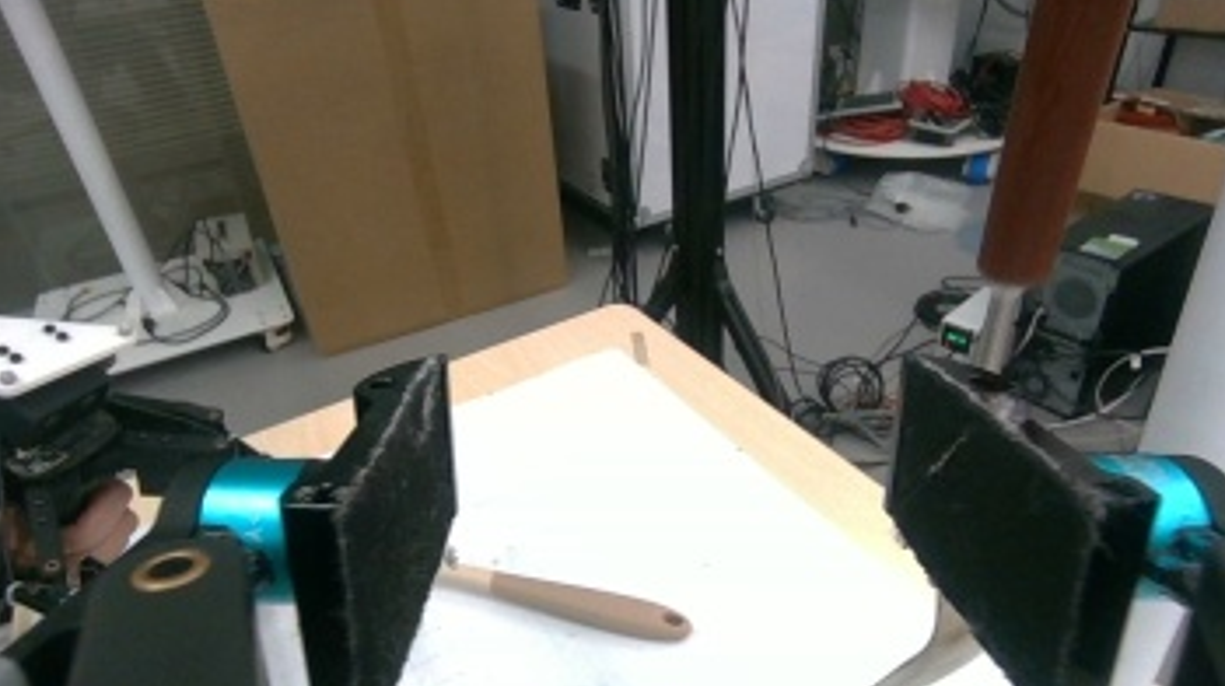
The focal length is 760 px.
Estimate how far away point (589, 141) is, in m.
2.361
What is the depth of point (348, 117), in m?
1.778
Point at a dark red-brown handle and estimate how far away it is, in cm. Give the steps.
Pixel: (1058, 103)
Edge pixels: (1011, 105), (1095, 131)
Size in pixels = √((1095 - 1011)² + (131 - 105)²) = 88 px
True size ≈ 1.8 cm
Distance from the camera = focal length · true size / size in pixels = 760 · 1.8 / 88 = 15.5 cm
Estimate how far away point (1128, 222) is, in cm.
151.7
